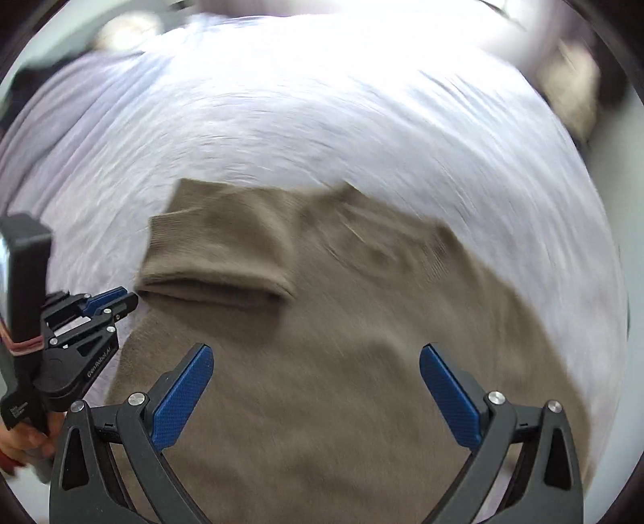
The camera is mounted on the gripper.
1. In this picture, how far from the camera is the spot at pixel (380, 447), in centimeters?
It's 17.3 cm away.
2. Work out how far the spot at pixel (248, 448) is from the camera's viewpoint. Measure in centimeters.
Roughly 17.2 cm from the viewpoint.
3. Need depth of the spot at pixel (317, 384) from the camera. Measure in centimeters.
It's roughly 20.1 cm from the lens.
4. Give the 3D distance separating the spot at pixel (380, 447) and the spot at pixel (248, 448). Measure in centimeters.
About 11.7 cm, straight-line.
